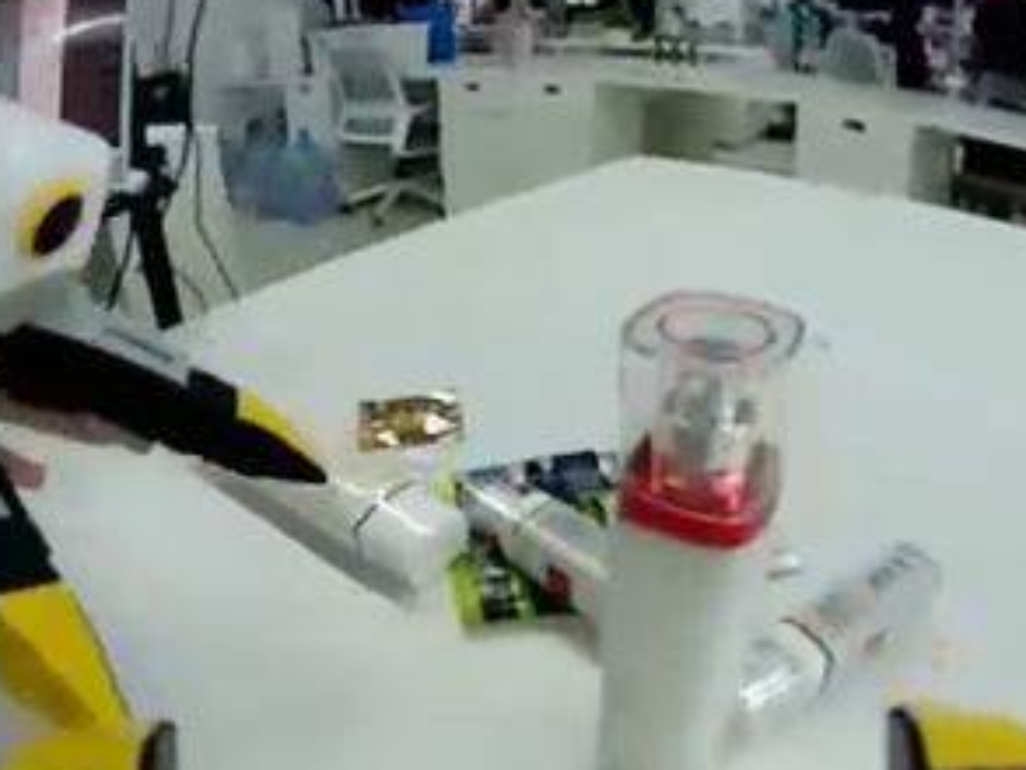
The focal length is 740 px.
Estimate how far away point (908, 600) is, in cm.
26.5
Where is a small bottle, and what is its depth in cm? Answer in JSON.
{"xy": [705, 355], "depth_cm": 15.6}
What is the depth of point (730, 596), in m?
0.173
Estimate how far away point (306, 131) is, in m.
3.516
